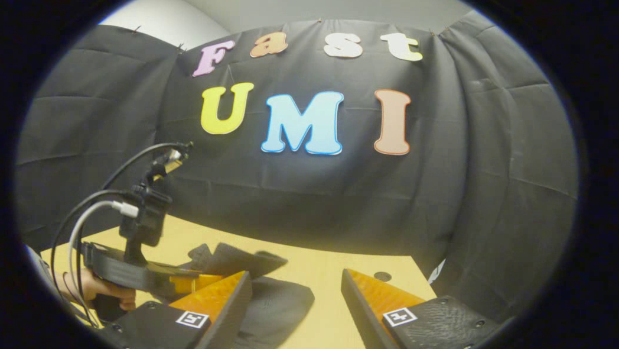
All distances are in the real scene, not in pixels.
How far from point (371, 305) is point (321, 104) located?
0.819m

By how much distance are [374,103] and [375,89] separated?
0.300 feet

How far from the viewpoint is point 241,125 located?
2.825 ft

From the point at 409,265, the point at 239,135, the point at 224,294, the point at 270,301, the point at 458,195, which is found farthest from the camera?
the point at 239,135

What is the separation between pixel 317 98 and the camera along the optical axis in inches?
30.76

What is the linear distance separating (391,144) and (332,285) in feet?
2.077

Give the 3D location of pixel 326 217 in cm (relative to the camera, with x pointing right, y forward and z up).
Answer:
(7.5, 77.5, -20.7)

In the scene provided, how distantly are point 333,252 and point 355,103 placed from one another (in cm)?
69.6

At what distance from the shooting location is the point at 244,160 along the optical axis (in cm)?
84.8

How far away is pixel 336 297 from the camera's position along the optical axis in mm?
366

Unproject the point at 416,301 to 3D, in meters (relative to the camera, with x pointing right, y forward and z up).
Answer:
(0.064, 0.072, -0.081)

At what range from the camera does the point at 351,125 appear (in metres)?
0.755

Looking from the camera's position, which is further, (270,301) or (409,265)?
(409,265)

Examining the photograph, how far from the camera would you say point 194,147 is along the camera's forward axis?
925mm

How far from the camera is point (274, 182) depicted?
810 mm

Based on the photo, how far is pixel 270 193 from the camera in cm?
81.3

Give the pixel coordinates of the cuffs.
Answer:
(237, 259)

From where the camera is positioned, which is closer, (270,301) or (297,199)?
(270,301)
